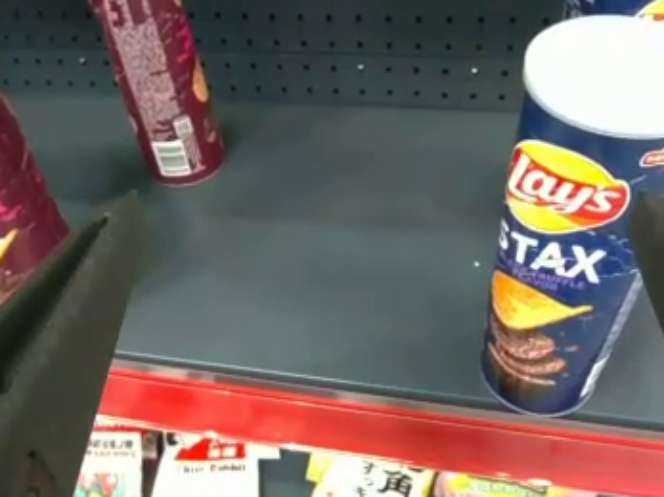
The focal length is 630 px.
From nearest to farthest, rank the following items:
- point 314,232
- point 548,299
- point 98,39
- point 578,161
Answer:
point 578,161, point 548,299, point 314,232, point 98,39

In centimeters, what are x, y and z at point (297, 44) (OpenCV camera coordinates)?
(-2.9, -17.5, 54.4)

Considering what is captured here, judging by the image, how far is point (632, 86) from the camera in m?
0.210

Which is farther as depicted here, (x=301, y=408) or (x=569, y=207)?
(x=301, y=408)

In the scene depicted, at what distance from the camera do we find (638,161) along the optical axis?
21.0cm

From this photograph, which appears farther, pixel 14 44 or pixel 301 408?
pixel 14 44

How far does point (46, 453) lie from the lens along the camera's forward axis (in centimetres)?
8.4

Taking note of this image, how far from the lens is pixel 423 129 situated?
1.785 ft

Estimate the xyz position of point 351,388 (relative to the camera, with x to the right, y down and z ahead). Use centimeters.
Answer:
(1.1, 8.1, 36.8)

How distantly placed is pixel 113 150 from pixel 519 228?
0.410 m

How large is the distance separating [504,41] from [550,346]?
0.980 ft

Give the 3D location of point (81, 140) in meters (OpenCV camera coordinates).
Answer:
(-0.227, -0.098, 0.578)

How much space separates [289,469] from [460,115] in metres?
0.458

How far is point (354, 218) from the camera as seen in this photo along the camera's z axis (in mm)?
471

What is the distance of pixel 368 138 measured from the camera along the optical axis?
539 millimetres

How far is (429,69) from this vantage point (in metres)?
0.537

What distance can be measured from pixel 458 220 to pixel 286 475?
1.426 ft

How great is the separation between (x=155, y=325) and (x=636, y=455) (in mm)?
292

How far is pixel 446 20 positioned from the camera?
0.503 meters

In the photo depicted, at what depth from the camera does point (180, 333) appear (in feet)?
1.344

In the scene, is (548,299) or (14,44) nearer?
(548,299)

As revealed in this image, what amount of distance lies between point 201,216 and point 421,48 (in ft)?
0.744

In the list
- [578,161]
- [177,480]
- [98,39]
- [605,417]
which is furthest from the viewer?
[177,480]
